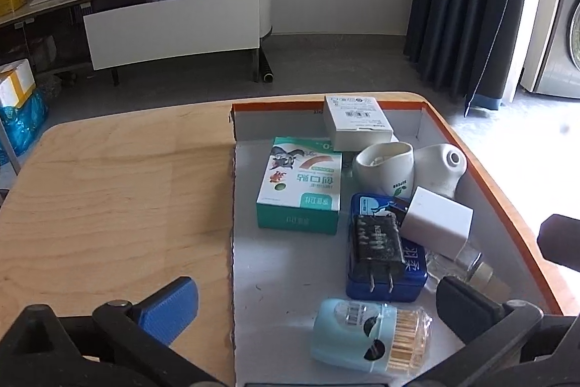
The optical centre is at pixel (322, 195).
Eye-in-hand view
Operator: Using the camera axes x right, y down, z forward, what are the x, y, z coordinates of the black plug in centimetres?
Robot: (3.8, 3.3, 22.9)
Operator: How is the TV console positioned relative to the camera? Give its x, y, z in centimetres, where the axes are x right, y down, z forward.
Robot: (-45.4, -53.0, 99.1)
